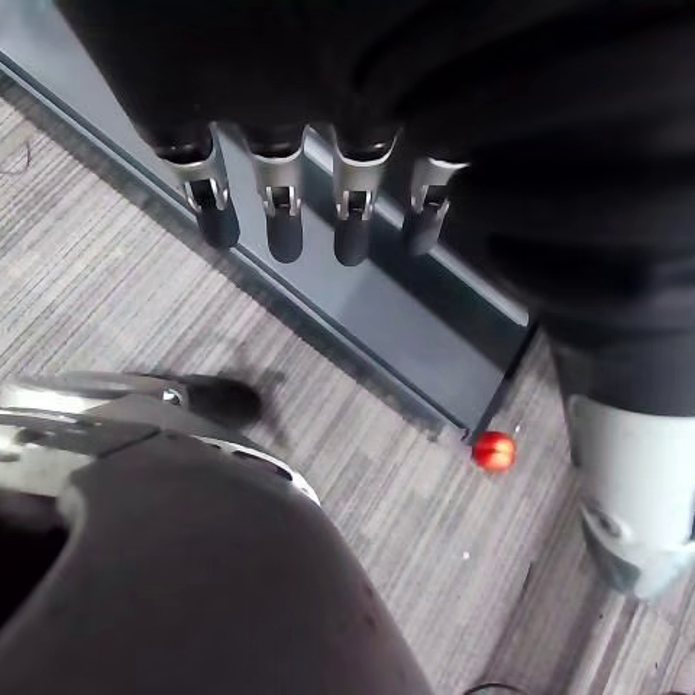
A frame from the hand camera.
<question>Is the width of the small red ball above 3 in? Reply YES or NO.</question>
<answer>NO</answer>
<question>Need depth of the small red ball from the camera. [inches] Reply in plain English.</question>
<answer>It's about 25.3 in away.</answer>
